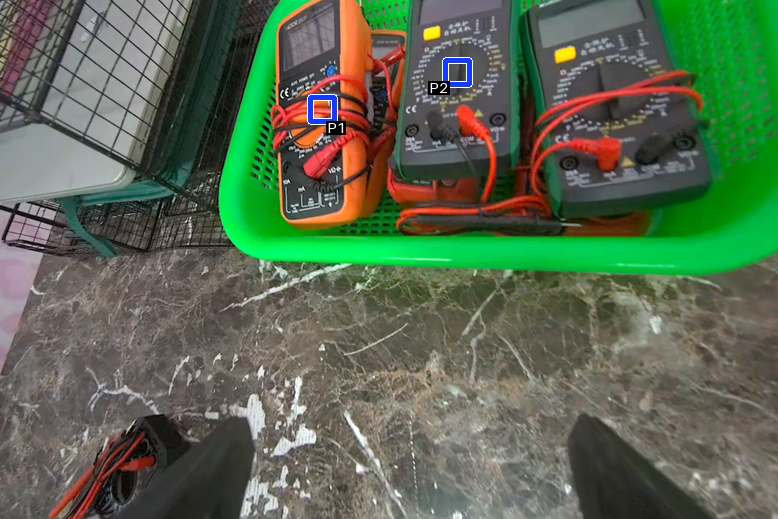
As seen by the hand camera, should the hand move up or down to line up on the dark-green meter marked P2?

up

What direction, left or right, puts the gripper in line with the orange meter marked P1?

left

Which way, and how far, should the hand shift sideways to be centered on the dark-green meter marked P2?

right: 3.0 cm

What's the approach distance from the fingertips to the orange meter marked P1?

approx. 19.8 cm

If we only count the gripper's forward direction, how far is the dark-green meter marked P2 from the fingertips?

approx. 18.8 cm

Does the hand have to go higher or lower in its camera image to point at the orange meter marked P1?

up

